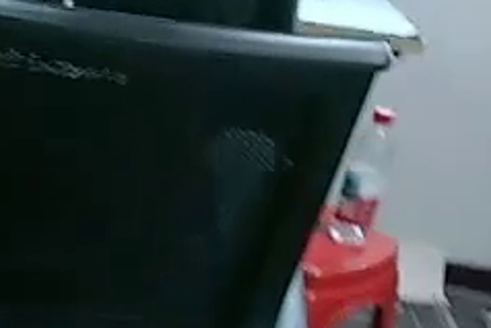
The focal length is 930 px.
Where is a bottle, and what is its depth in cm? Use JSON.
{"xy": [368, 166], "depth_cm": 139.8}
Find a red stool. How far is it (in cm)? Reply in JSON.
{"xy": [345, 279], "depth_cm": 142.0}
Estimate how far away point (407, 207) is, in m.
2.184
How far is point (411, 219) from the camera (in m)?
2.199
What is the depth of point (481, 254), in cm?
222.7
